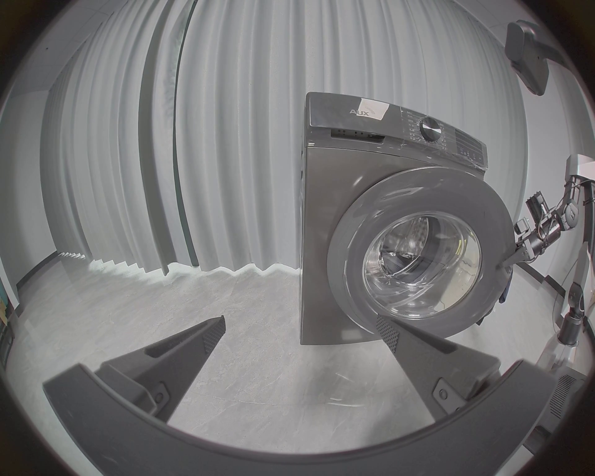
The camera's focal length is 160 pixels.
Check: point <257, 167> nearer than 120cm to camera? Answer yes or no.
Yes
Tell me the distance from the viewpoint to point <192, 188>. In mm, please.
Roughly 804mm.
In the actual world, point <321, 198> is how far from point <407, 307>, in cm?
It comes to 45.5cm.
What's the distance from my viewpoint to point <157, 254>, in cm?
Depth: 82.8cm.
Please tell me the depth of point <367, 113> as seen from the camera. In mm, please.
Depth: 269mm.
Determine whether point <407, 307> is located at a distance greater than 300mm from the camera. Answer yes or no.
Yes
